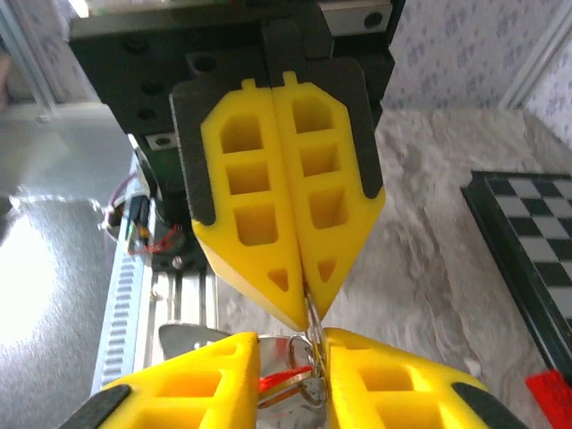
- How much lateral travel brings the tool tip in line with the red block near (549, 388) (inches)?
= right: 11.2
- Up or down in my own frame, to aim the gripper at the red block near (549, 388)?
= down
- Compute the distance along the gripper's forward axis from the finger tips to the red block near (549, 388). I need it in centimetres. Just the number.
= 19.0
